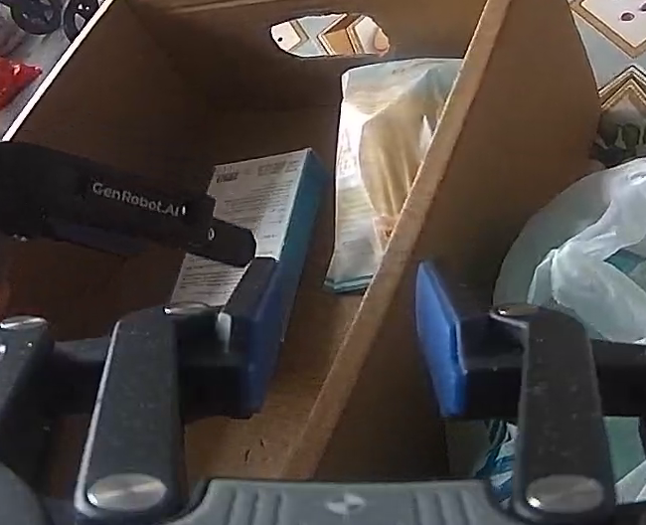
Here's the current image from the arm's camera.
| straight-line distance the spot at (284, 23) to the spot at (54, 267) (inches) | 8.1 |
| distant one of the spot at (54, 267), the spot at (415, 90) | spot at (54, 267) |
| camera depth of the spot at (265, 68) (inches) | 18.7 |
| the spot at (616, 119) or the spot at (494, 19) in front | spot at (494, 19) |
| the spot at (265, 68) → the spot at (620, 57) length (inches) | 8.9 |
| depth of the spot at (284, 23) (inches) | 17.0 |
